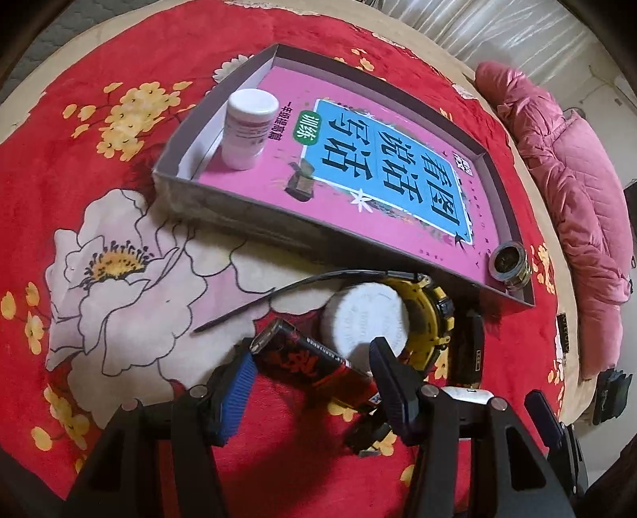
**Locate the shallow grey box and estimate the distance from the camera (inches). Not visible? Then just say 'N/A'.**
(165, 186), 3.8 inches

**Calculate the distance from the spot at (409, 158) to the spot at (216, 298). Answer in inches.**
~8.2 inches

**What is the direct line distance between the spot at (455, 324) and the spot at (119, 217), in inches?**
~9.2 inches

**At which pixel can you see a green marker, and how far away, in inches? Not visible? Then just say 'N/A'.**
N/A

